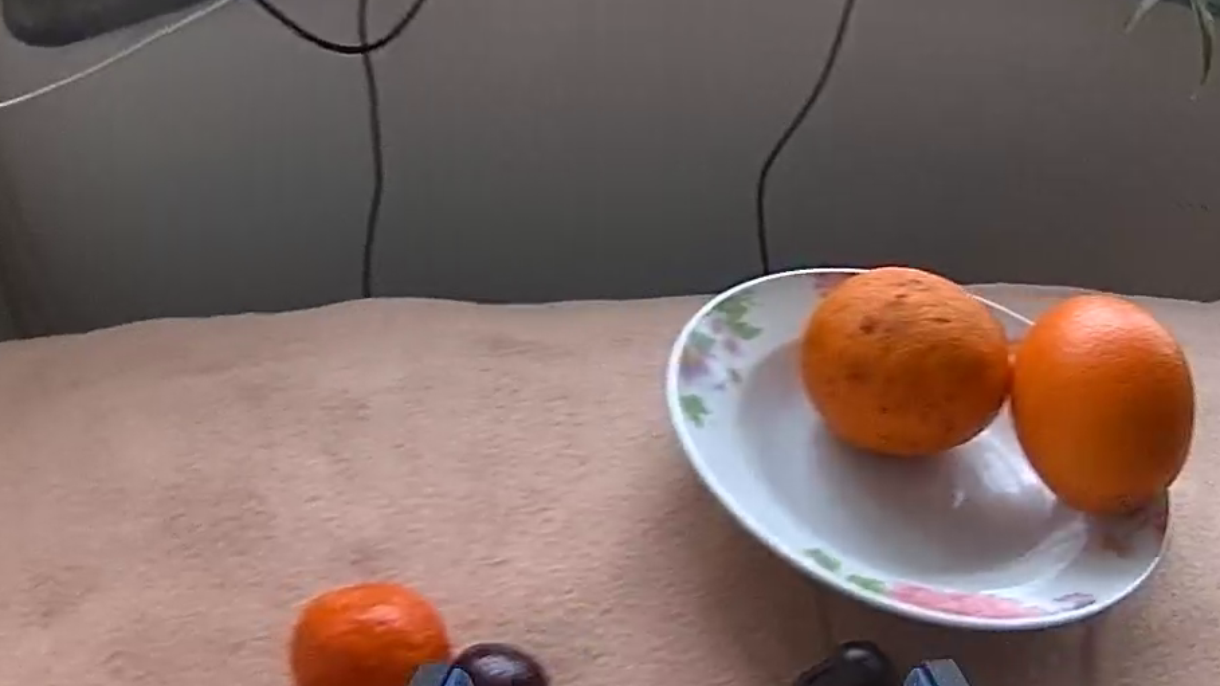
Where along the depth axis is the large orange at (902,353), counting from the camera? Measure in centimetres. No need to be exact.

roughly 25 cm

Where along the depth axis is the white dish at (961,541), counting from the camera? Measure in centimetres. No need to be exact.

roughly 26 cm

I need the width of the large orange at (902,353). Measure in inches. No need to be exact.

roughly 3 in

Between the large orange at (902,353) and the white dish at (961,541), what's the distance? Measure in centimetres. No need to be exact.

roughly 6 cm

